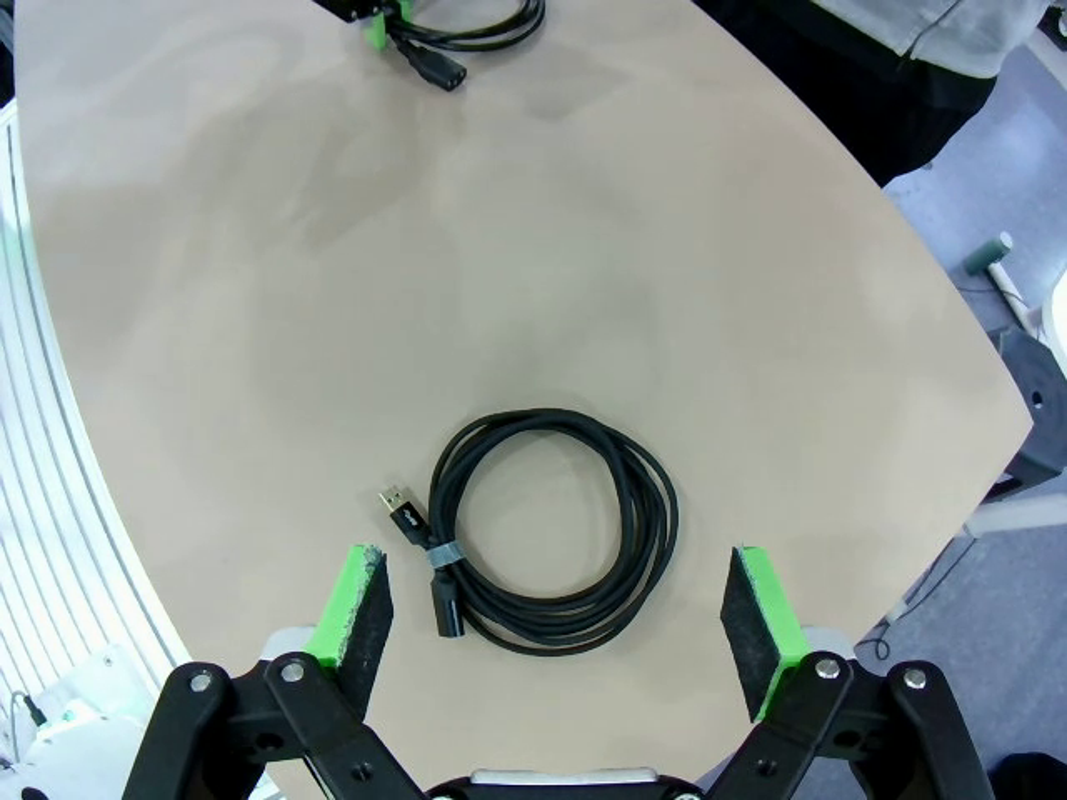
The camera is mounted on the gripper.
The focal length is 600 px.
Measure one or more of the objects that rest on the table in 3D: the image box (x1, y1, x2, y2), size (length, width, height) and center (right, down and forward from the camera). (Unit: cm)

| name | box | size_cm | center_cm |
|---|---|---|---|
| coiled black USB cable | [382, 408, 679, 657] | [14.8, 14.5, 2.2] | [0.3, 7.2, 32.6] |

